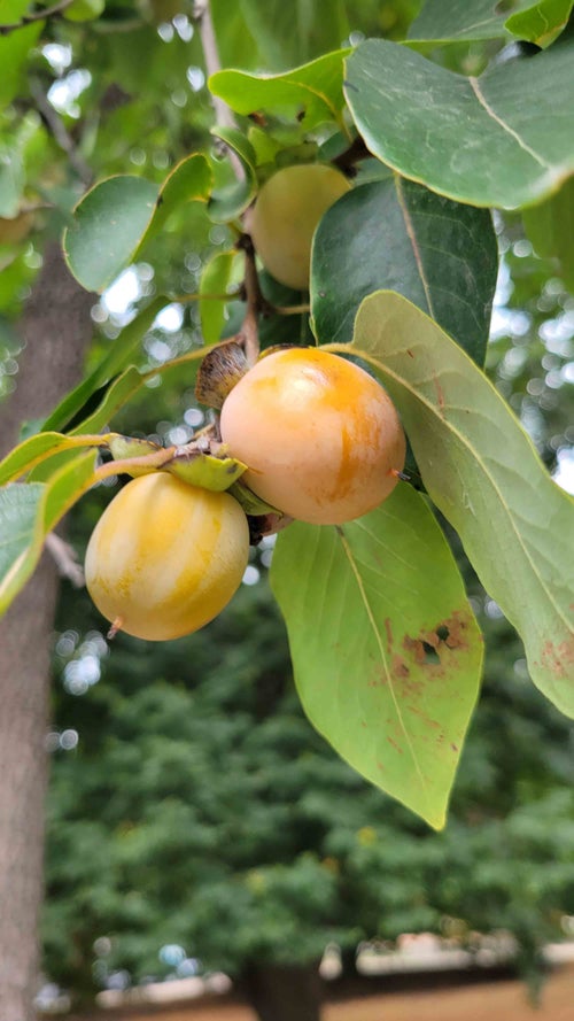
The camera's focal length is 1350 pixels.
The green leaf @ column 385, row 647: how wide? No need to be exact. Say it as you would aloud.
forty-four millimetres
With the gripper opened to 62 millimetres, will the pale yellow persimmon @ column 315, row 435 fit between the fingers? Answer yes or no.
yes
how far apart the pale yellow persimmon @ column 315, row 435 and the green leaf @ column 385, row 647
No need to be exact. Say it as you would aloud.
seventy-three millimetres
